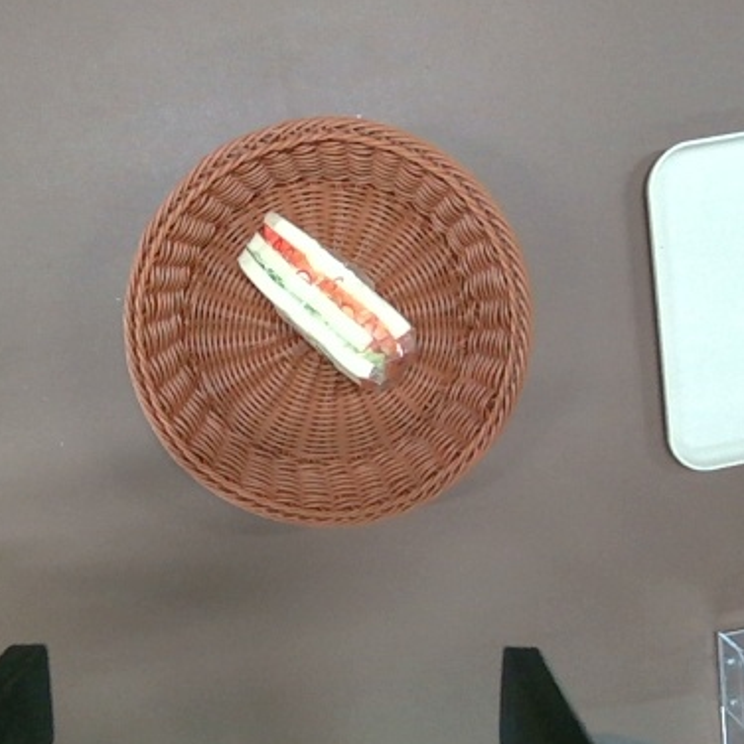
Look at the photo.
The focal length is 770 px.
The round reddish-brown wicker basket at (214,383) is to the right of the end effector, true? nope
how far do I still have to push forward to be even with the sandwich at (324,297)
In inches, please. about 14.1 inches
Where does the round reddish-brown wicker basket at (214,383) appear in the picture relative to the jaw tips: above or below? above
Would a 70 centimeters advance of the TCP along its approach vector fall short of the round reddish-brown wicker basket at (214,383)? nope
